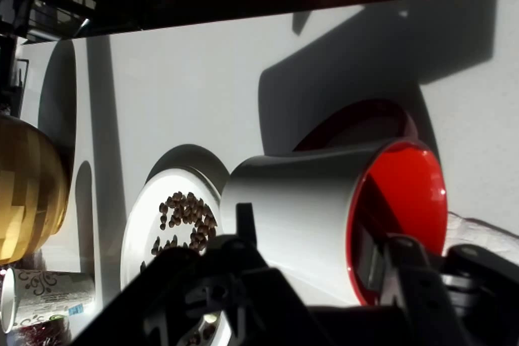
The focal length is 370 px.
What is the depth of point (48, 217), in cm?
68.7
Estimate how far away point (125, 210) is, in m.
0.54
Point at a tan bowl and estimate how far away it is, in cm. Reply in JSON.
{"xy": [17, 201], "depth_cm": 62.3}
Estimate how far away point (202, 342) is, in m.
0.37
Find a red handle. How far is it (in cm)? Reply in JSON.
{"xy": [360, 125], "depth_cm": 24.5}
